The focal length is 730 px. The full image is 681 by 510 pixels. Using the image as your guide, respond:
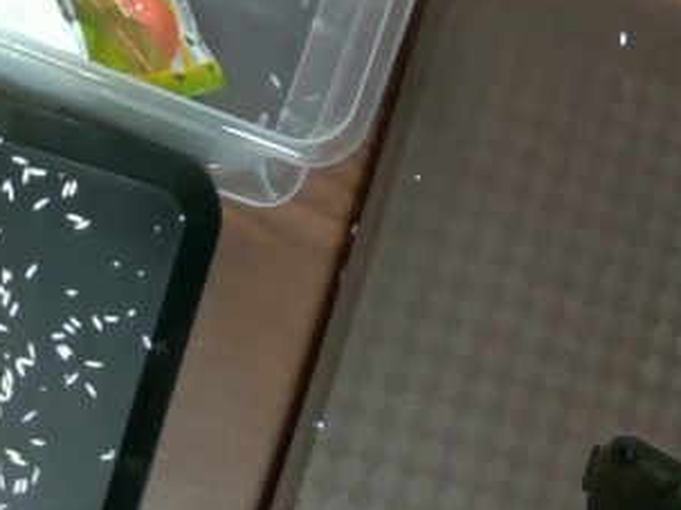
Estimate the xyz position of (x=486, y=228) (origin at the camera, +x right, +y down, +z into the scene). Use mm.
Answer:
(70, -13, 361)

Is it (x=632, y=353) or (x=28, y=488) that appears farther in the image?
(x=632, y=353)

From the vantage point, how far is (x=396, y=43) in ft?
0.817

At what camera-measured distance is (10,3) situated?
0.272 meters

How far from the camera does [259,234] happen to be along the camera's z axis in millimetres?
327

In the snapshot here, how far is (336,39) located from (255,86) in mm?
46

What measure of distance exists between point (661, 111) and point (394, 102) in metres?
0.150

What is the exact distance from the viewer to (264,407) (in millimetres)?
326

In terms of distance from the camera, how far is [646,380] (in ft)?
1.266

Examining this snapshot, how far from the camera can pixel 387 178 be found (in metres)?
0.345

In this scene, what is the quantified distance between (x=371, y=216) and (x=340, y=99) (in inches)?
4.05

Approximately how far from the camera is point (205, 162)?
312mm

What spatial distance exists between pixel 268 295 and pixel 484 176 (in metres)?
0.121

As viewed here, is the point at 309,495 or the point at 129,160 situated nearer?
the point at 129,160

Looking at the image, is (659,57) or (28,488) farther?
(659,57)

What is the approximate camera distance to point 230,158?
0.870 feet

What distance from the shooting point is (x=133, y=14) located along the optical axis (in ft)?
0.923

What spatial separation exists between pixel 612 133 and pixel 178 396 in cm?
25.3

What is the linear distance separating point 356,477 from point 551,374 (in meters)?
0.110

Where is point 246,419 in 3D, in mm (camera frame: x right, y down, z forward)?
(-42, 72, 324)

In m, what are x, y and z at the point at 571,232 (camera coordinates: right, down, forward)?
(0.115, -0.012, 0.375)

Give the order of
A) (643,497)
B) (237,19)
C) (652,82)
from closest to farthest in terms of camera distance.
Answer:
(643,497)
(237,19)
(652,82)

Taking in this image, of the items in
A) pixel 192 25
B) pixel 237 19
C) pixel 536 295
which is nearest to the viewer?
pixel 192 25
